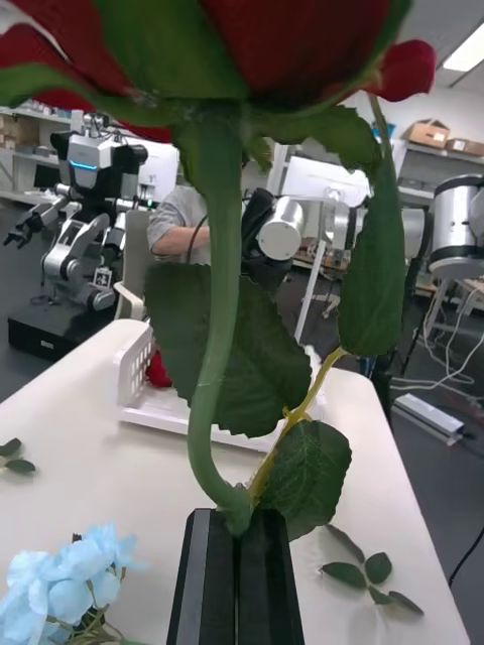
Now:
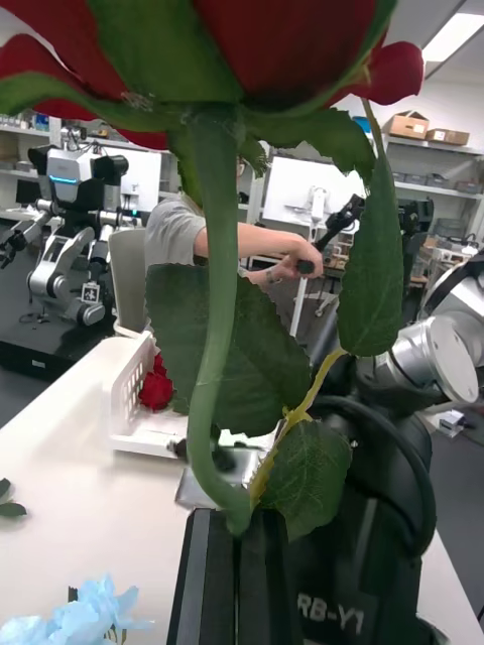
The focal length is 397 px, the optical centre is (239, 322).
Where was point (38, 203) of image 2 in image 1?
[57, 187]
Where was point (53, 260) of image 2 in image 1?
[68, 243]
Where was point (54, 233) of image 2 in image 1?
[71, 217]
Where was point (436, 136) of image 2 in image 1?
[455, 146]
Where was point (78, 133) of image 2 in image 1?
[100, 121]
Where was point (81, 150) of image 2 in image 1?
[102, 138]
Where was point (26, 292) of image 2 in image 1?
[39, 274]
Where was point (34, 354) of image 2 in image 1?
[44, 334]
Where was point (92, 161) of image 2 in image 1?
[112, 149]
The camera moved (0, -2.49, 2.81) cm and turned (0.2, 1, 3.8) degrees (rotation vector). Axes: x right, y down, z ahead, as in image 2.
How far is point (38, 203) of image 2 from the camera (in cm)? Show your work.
In image 1: (57, 187)
Lens distortion: small
Corrected for the turn = (57, 187) rotated by (-0.2, -1, -3.8) degrees = (40, 200)
Disparity in y = 200 - 203 = -3 px, too small to triangulate
Depth ≈ 230.6 cm
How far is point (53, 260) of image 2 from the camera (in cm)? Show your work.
In image 1: (68, 243)
Lens distortion: small
Corrected for the turn = (68, 243) rotated by (-0.2, -1, -3.8) degrees = (55, 256)
Disparity in y = 256 - 260 = -4 px, too small to triangulate
Depth ≈ 208.1 cm
